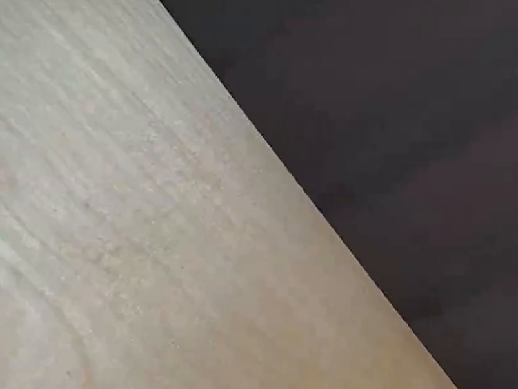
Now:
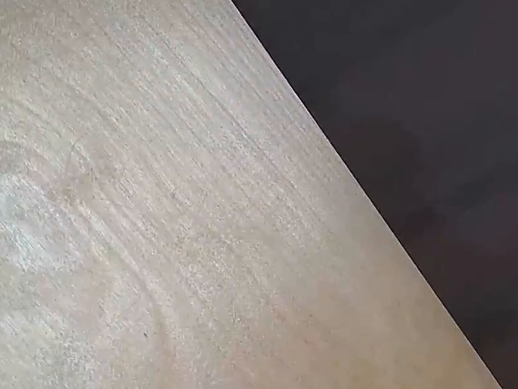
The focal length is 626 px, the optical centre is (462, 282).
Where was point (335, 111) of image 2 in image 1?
[247, 86]
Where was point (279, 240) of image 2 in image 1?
[208, 244]
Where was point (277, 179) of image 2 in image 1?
[201, 175]
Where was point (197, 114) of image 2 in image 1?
[106, 108]
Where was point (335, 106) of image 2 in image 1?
[247, 80]
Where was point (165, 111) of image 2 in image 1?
[70, 106]
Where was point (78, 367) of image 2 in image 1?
out of view
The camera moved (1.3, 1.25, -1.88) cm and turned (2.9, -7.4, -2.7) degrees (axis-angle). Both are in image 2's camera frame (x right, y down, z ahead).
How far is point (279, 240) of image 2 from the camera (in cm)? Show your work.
In image 1: (208, 244)
Lens distortion: small
With the camera's turn undone = (208, 244) rotated by (-2.9, 7.4, 2.7) degrees = (300, 267)
Shift in y = 267 - 240 = 27 px
Pixels from centre = 267 - 282 = -15 px
Depth = (focal length · move down - pixels from centre · move ahead) / shift = (626 · 1.25 - (-15) · (-1.88)) / 27 = (782.5 - 28.2) / 27 = 754.3 / 27 = 27.9 cm
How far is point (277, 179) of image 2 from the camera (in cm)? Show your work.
In image 1: (201, 175)
Lens distortion: too large to triangulate
Estimated depth ≈ 28.7 cm
